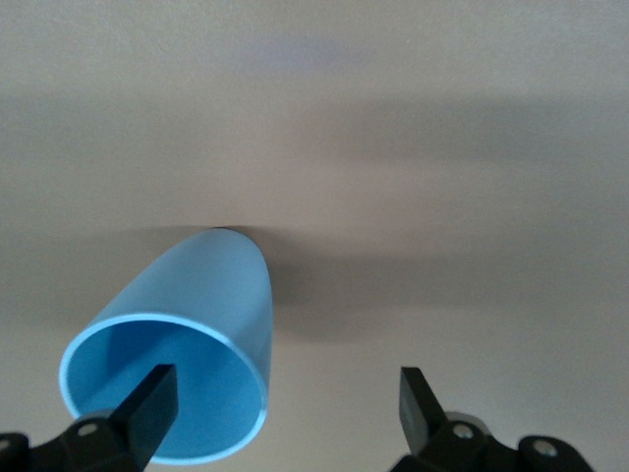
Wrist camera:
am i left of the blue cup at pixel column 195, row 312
No
